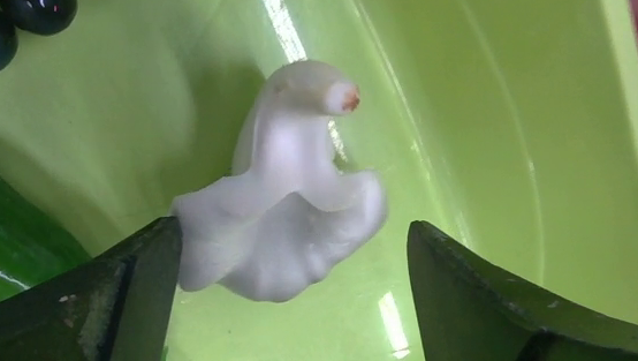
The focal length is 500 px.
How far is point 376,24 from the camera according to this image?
18.6 cm

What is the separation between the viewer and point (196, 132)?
17.2 centimetres

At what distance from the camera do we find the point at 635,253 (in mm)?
169

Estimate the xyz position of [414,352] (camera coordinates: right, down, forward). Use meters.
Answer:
(0.044, 0.081, 0.238)

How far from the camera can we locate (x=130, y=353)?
104mm

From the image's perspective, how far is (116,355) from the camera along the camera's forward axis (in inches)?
3.78

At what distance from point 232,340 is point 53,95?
11.3 centimetres

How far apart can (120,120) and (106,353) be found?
0.091 metres

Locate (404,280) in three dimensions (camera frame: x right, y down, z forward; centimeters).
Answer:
(3.8, 4.4, 22.5)

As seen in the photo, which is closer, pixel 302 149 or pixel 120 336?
pixel 120 336

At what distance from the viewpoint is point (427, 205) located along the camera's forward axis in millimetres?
219

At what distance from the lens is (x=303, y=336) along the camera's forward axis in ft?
0.693

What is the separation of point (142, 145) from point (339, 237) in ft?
0.241

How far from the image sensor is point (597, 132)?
0.152m

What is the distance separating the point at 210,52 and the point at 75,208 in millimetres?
69

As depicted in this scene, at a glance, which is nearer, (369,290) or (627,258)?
(627,258)

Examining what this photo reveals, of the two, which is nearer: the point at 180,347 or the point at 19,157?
the point at 19,157

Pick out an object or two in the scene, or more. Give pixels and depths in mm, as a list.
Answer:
- lime-green tray (484, 67): 169 mm
